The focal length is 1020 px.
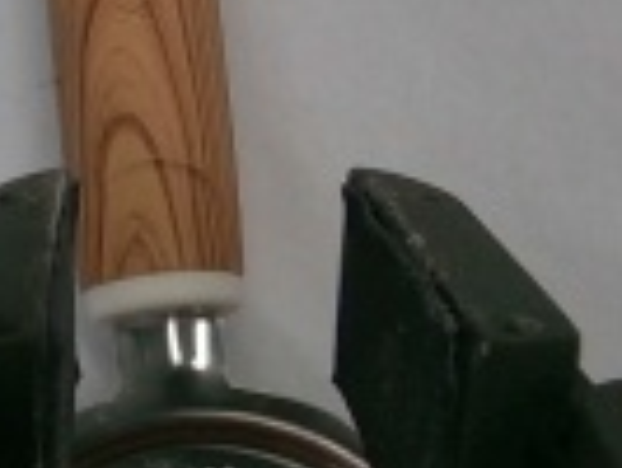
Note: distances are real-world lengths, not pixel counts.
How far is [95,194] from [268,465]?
0.040m

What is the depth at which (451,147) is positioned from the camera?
0.497 feet

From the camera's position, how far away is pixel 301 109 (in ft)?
0.490

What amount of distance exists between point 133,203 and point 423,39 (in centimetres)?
5.5

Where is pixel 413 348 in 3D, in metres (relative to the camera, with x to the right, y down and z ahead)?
(0.008, 0.009, 0.085)

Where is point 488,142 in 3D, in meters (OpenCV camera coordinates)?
(0.025, -0.013, 0.152)

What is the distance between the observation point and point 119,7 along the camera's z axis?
0.418 ft

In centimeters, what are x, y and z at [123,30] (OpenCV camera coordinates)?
(-2.4, -2.6, 12.7)

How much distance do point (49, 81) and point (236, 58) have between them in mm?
28

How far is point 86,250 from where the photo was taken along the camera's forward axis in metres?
0.123

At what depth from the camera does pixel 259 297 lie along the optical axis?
0.471 feet

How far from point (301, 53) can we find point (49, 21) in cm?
3.8

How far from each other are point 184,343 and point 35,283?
0.047 meters

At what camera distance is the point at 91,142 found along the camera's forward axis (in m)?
0.125

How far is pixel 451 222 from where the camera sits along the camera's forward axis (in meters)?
0.094

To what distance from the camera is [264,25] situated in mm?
151

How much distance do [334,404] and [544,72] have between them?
0.058 metres

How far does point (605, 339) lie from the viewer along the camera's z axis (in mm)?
149
